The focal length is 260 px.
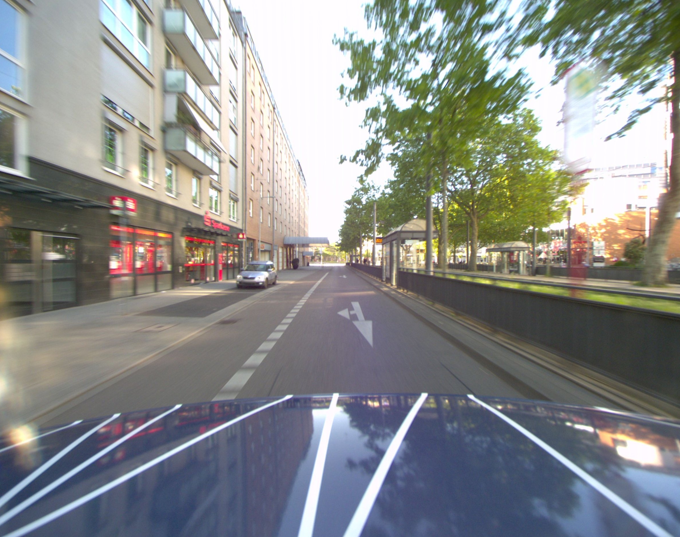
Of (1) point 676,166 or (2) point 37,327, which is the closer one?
(2) point 37,327

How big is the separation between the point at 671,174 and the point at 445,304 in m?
13.4

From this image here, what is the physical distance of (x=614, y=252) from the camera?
55.3 meters

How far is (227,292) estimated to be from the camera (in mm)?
13446

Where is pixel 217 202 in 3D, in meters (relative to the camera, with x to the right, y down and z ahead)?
(-8.90, -4.79, 18.72)

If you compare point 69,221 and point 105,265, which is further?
point 105,265

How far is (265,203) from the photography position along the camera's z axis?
102 feet

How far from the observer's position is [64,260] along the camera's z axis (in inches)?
346

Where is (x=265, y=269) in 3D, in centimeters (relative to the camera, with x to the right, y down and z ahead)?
(-468, 5, 1644)

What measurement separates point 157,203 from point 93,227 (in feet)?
11.7

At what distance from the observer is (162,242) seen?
13.2m

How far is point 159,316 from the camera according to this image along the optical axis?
25.9ft

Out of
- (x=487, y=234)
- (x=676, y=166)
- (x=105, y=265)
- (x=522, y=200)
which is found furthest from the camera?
(x=487, y=234)

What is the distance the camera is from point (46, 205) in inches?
287

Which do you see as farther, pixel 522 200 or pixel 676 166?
pixel 522 200

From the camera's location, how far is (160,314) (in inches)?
325

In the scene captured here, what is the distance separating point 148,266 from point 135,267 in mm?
1330

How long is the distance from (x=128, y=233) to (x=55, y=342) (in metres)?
6.48

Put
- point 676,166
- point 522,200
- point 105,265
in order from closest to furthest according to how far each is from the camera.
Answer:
1. point 105,265
2. point 676,166
3. point 522,200

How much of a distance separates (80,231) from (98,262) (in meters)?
1.19

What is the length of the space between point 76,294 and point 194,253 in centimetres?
734

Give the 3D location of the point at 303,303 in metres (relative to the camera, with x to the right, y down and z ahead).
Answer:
(-1.46, 1.39, 10.33)

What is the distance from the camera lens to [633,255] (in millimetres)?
29199
